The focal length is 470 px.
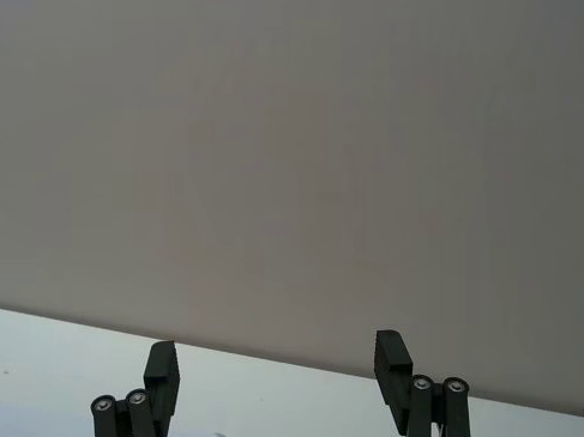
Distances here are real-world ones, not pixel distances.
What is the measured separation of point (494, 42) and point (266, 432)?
0.331 metres

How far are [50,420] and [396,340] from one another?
0.330m

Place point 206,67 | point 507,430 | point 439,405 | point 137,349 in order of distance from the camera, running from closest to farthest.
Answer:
point 439,405 < point 206,67 < point 507,430 < point 137,349

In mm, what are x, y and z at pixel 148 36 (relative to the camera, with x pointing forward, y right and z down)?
(362, -112, -141)

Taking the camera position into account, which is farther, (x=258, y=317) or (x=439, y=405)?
(x=258, y=317)

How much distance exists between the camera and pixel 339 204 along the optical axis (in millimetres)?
383

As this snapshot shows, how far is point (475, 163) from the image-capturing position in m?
0.352

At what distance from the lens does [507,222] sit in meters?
0.363

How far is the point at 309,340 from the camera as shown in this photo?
43.9cm

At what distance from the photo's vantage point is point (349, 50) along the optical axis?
34.0 cm

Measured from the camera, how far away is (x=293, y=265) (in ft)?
1.353

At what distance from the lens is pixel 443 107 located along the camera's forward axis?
0.342 m

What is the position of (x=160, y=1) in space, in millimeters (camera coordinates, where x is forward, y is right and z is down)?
(351, -99, -163)

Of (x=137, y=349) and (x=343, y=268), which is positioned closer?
(x=343, y=268)

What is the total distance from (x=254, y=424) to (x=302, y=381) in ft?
0.216

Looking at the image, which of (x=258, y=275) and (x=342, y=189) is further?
(x=258, y=275)

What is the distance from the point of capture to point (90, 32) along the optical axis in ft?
1.210

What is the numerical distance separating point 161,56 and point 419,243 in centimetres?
25.2

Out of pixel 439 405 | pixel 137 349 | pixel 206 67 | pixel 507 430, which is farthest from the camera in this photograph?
pixel 137 349

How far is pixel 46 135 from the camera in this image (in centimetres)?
41.2

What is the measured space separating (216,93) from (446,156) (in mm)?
180

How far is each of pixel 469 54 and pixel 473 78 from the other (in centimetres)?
1.6

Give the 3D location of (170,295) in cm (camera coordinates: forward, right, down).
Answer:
(45.1, -11.8, 7.5)
